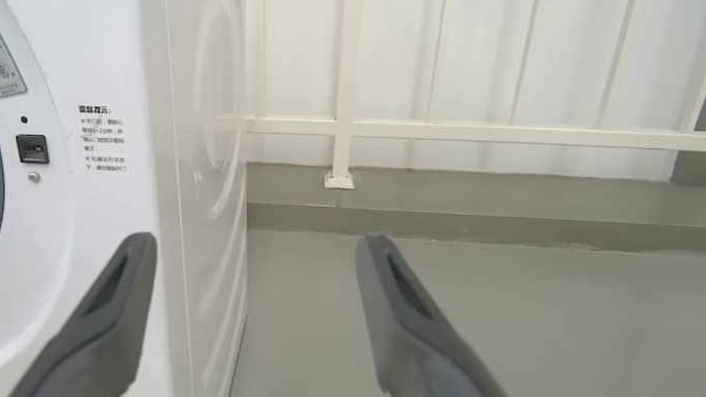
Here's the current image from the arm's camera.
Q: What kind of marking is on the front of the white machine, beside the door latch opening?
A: There are several lines of dark printed Chinese text on the white surface.
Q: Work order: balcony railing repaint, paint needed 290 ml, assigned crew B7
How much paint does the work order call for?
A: 290 ml
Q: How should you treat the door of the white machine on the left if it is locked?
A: Don't force it open; wait until the lock releases before pulling gently.
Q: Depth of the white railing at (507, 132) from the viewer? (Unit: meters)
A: 1.23
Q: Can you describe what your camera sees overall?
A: A white front-loading machine, which looks like a washer or dryer, stands on the left beside an open stretch of grey floor. Behind it, a white railing is mounted on a low grey ledge in front of a white surface. Your two grey gripper fingers reach in from the bottom.
